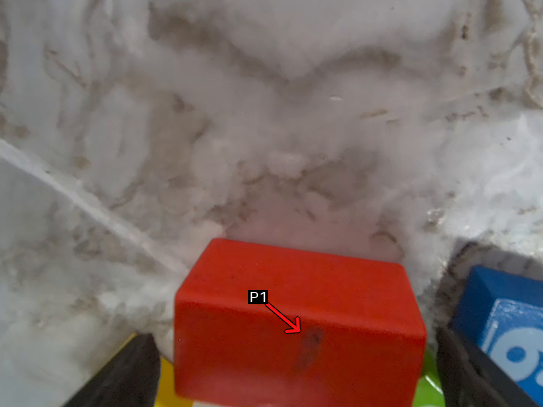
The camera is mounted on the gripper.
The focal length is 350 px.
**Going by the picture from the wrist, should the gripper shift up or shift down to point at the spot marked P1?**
Up

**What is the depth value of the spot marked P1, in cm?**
8.4 centimeters

